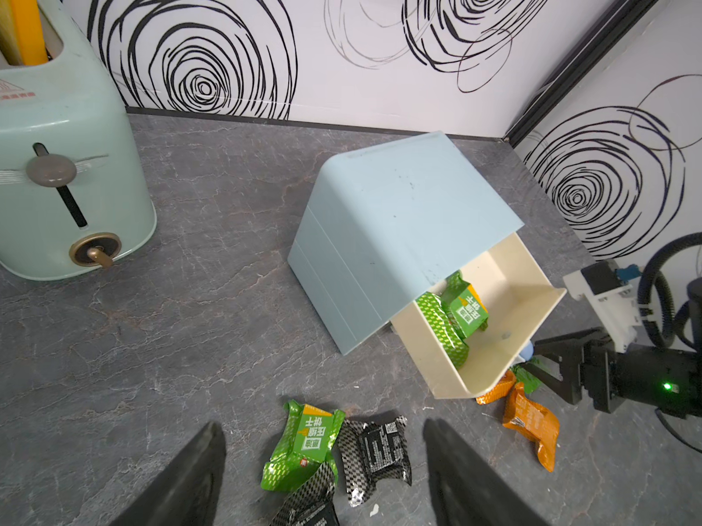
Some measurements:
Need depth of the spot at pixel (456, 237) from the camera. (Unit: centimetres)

Its depth is about 25.8 cm.

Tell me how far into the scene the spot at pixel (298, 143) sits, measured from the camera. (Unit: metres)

Looks like 0.490 m.

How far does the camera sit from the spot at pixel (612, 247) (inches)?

27.3 in, roughly.

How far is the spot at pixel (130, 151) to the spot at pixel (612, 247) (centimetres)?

Around 87.8 cm, point to point.

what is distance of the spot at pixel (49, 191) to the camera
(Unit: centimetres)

18.8 cm from the camera.

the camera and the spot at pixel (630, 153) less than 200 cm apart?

Yes.

